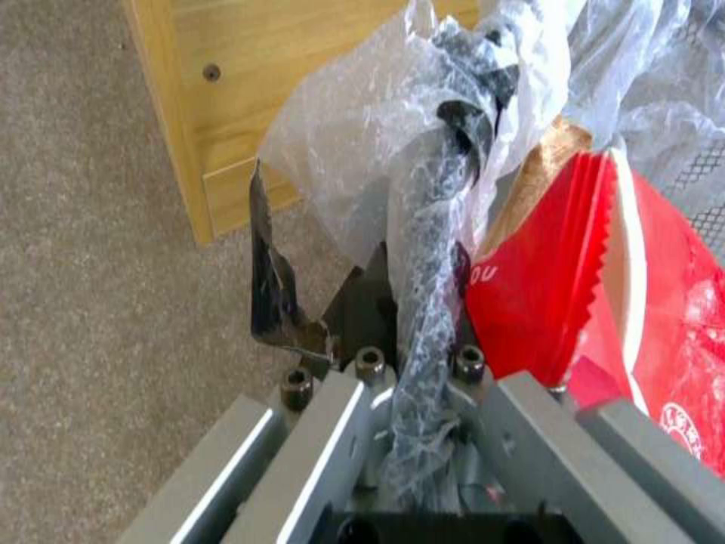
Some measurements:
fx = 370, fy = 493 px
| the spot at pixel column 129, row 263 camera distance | 13.0 in |
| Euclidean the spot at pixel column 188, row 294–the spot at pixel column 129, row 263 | 2.2 in |
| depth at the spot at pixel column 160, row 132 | 14.6 in |
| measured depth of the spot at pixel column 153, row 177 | 14.0 in |
